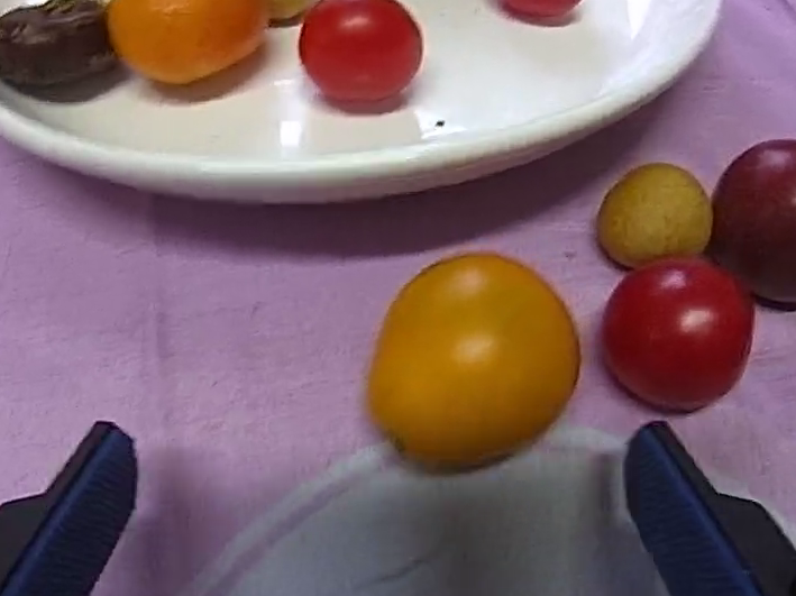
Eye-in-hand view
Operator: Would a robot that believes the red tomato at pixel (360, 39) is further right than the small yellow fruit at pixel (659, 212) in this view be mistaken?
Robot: Yes.
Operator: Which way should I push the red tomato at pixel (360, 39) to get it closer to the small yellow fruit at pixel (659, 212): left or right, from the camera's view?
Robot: Right.
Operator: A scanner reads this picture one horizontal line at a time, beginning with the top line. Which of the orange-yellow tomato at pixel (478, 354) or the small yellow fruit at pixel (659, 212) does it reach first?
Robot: The small yellow fruit.
